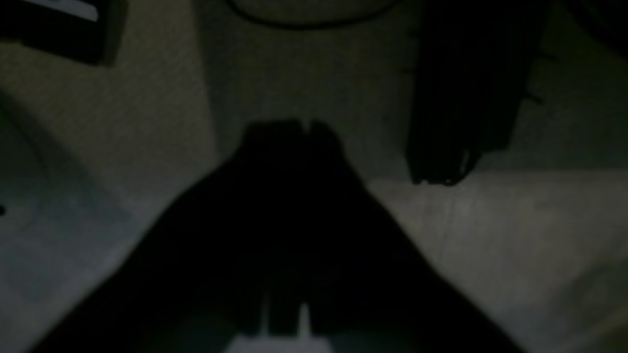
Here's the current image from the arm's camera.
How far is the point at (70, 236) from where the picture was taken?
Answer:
93.2 centimeters
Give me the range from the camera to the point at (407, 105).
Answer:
74.9 centimeters
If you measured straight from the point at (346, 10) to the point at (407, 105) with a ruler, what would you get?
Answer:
16.9 centimeters
